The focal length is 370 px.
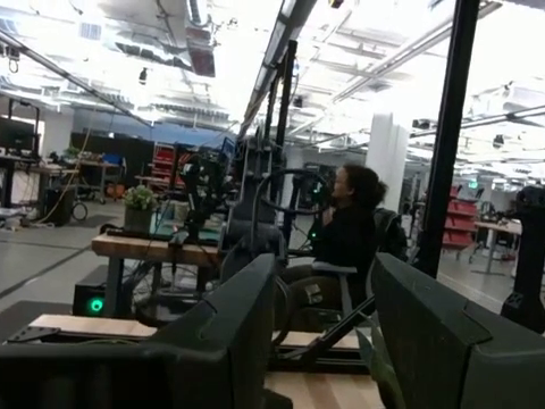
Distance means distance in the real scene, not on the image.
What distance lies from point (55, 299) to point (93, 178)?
2.991m

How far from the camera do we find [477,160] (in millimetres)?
5350

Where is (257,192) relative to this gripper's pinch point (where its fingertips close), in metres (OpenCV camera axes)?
(-0.038, -0.037, 0.424)

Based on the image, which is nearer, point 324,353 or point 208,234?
point 324,353

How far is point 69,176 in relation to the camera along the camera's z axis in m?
5.532

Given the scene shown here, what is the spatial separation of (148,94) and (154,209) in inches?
165.32

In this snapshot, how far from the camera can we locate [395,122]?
483.4 centimetres

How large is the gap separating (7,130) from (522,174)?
7421 millimetres

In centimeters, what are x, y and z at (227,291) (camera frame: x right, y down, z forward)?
(-0.9, 1.9, 7.9)

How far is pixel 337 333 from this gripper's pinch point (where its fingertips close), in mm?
653

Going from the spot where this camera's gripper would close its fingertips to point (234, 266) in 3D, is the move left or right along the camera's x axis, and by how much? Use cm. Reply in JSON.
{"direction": "left", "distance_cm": 6.0}

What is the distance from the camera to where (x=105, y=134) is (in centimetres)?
574.1

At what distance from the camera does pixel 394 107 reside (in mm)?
4865

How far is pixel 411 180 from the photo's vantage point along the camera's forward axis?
522.0 cm

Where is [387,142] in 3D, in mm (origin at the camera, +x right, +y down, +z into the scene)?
(1567, -839, 4903)

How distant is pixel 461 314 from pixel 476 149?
6.067m

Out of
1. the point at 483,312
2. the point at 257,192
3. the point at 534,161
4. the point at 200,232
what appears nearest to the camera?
the point at 483,312

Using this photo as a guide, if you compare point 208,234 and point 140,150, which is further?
point 140,150

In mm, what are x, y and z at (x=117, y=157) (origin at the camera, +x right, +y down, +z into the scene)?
(-2342, -714, 5726)

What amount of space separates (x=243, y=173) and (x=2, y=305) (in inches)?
121.60

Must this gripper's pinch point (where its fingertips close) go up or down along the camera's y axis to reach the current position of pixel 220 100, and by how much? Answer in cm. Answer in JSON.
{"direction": "up", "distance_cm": 159.4}

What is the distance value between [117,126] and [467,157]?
5.330 meters

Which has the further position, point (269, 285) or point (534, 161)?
point (534, 161)

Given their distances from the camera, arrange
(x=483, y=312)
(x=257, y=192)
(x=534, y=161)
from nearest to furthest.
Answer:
1. (x=483, y=312)
2. (x=257, y=192)
3. (x=534, y=161)

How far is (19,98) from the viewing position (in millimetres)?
5706

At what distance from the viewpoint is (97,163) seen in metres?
5.647

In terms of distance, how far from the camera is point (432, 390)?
0.069m
